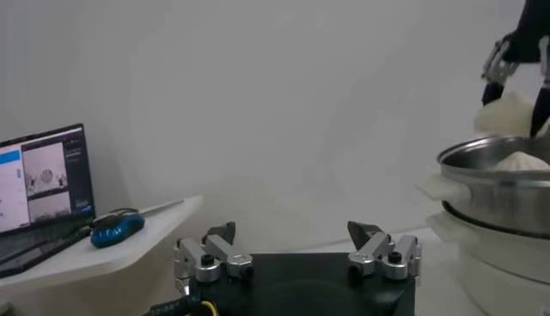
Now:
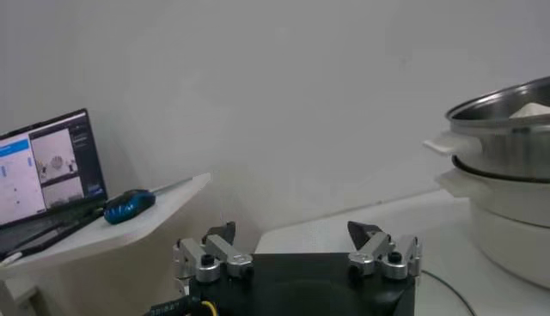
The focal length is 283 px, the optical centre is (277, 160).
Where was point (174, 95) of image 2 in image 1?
[172, 116]
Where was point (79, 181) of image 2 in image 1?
[68, 196]
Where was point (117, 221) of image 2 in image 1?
[103, 245]
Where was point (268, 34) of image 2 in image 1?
[269, 64]
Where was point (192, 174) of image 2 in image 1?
[184, 195]
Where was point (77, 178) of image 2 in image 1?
[66, 193]
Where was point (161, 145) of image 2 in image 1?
[155, 164]
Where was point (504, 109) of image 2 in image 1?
[493, 154]
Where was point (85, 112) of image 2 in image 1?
[81, 127]
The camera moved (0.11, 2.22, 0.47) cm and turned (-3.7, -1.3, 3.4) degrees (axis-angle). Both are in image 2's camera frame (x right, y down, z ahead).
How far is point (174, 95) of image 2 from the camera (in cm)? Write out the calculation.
In image 1: (172, 116)
Lens distortion: small
Corrected for the turn = (172, 116) rotated by (3.7, 1.3, -3.4) degrees = (175, 104)
Parallax in y = 104 − 95 = 9 px, too small to triangulate
Depth by eye ≈ 73.3 cm
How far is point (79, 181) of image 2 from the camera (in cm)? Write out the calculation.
In image 1: (68, 196)
Lens distortion: small
Corrected for the turn = (68, 196) rotated by (3.7, 1.3, -3.4) degrees = (81, 189)
Parallax in y = 189 − 181 = 8 px, too small to triangulate
Depth by eye ≈ 68.6 cm
